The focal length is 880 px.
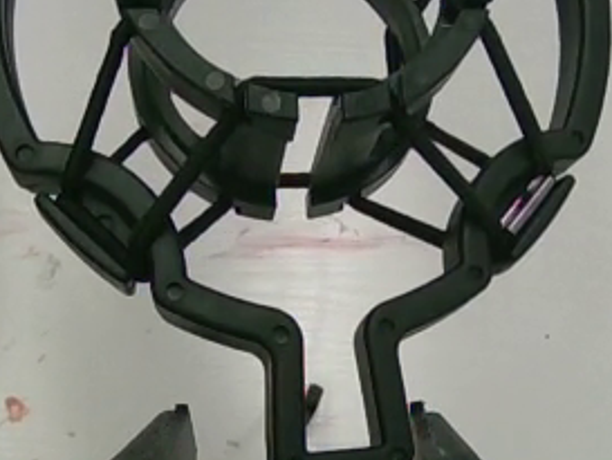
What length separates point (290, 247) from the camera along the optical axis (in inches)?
18.50

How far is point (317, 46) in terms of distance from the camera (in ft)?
1.708

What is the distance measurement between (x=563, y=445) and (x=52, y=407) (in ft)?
0.841

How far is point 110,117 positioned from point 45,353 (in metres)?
0.134

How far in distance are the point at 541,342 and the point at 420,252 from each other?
8.0 cm

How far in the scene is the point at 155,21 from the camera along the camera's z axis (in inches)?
4.67

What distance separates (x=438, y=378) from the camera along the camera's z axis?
0.446 metres

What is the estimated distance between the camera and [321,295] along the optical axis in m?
0.460

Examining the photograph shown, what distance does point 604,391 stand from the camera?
44.9cm

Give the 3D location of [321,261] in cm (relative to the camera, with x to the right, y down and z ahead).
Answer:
(0.9, 1.7, 46.7)

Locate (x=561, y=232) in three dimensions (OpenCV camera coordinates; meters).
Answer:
(0.141, 0.002, 0.483)

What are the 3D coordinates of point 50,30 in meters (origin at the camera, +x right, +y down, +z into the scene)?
(-0.143, -0.111, 0.512)

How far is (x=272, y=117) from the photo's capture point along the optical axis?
0.392 feet

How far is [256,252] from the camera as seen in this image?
18.41 inches

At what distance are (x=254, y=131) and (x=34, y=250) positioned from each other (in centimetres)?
36.4

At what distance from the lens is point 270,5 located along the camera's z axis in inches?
20.82
